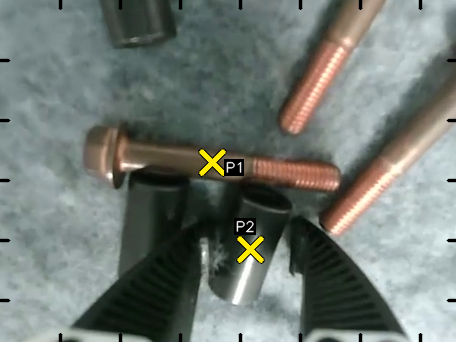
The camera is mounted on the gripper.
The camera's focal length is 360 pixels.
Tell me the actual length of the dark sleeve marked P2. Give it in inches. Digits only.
1.5
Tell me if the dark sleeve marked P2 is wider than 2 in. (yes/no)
no
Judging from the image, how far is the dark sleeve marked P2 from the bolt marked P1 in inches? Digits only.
1.1
